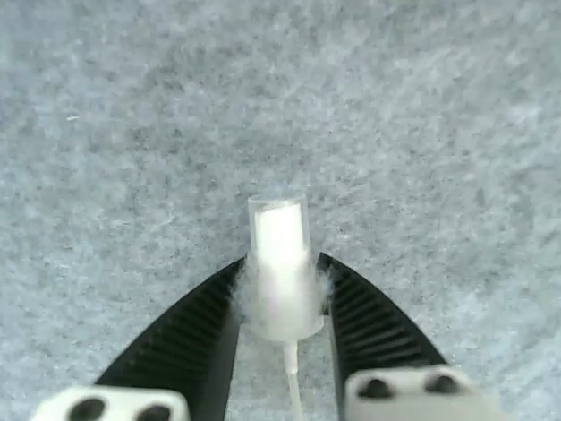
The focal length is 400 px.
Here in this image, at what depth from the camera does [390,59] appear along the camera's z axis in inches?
4.17

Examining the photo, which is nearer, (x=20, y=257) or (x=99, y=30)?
(x=99, y=30)

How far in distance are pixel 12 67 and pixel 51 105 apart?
0.52 inches

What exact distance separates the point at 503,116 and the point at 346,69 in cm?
4.6

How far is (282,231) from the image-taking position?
0.339 ft

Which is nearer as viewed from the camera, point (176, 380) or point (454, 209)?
point (176, 380)

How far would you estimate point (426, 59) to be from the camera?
0.347 ft

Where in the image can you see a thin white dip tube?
(292, 387)

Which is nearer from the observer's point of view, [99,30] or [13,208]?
[99,30]

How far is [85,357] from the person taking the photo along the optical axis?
0.569 ft

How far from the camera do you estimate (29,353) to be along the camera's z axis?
17.3cm

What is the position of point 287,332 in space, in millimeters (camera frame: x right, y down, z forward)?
(2, 33, 110)

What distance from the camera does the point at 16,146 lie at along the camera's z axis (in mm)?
122

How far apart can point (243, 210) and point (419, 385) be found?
74 mm

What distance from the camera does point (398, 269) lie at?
0.466ft

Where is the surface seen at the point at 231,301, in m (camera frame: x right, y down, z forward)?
(-0.014, 0.025, 0.112)

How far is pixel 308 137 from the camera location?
11.7 centimetres

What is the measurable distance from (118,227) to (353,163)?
8.1cm
